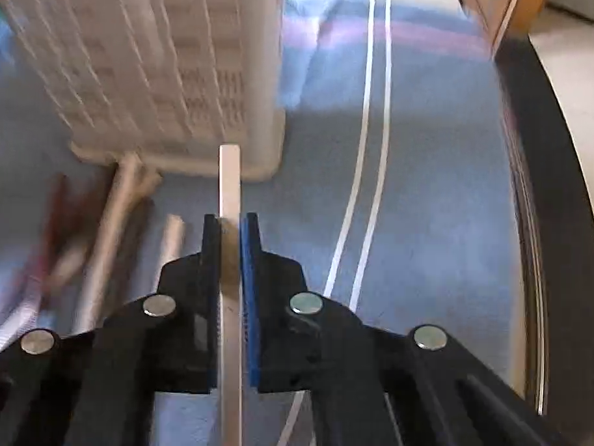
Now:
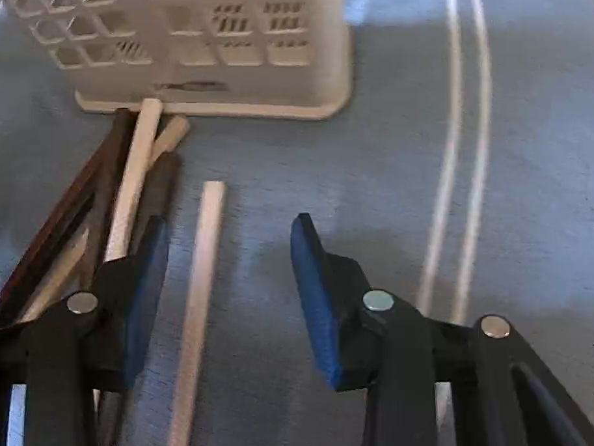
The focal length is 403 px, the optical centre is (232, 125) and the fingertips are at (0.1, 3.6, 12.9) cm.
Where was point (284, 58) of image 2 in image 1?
[232, 134]
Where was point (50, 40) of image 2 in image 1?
[62, 103]
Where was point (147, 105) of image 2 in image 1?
[127, 158]
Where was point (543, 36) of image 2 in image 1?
[438, 125]
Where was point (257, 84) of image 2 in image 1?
[211, 151]
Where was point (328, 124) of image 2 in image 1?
[261, 185]
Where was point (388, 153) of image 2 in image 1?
[303, 209]
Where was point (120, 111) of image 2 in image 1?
[107, 161]
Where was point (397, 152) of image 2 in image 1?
[310, 208]
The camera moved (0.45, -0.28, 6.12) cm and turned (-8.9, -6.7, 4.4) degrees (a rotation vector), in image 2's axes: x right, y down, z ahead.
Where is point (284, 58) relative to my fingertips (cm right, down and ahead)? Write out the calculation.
Same point in image 1: (232, 134)
Lens distortion: too large to triangulate
Estimated depth ≈ 14.0 cm
Right of the camera = (x − centre x) × depth / focal length = (284 − 232) × 14.0 / 403 = 1.8 cm
Down from the camera = (y − centre y) × depth / focal length = (58 − 125) × 14.0 / 403 = -2.3 cm
Offset = (right, down, depth) − fingertips = (1.8, -2.3, 14.0) − (0.1, 3.6, 12.9) = (1.7, -5.9, 1.1) cm
Would closing now pinch that exact spot? no
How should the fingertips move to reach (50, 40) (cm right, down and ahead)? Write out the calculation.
Same point in image 1: (62, 103)
Lens distortion: significant, but it mostly cancels in the depth
With the camera's turn undone = (62, 103) rotated by (8.9, 6.7, -4.4) degrees = (109, 53)
Disparity in x = 109 − 50 = 59 px
Pixels from centre = 109 − 232 = -123 px
Depth = (focal length × move right − pixels from centre × move ahead) / disparity = (403 × 0.45 − (-123) × 6.12) / 59 = (181.35 − (-752.76)) / 59 = 934.11 / 59 = 15.8 cm
Right of the camera ≈ -7.9 cm
Down from the camera ≈ -3.7 cm
Offset = (right, down, depth) − fingertips = (-7.9, -3.7, 15.8) − (0.1, 3.6, 12.9) = (-8.0, -7.3, 2.9) cm
Would closing now pinch that exact spot? no
